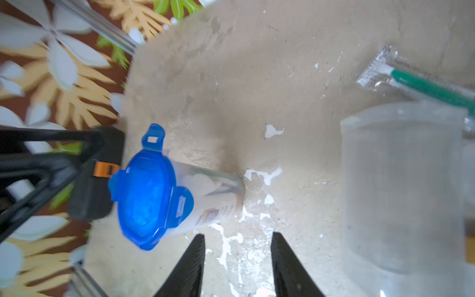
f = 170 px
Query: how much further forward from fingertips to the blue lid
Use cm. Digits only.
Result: 4.8
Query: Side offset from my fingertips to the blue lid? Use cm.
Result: 7.4 left
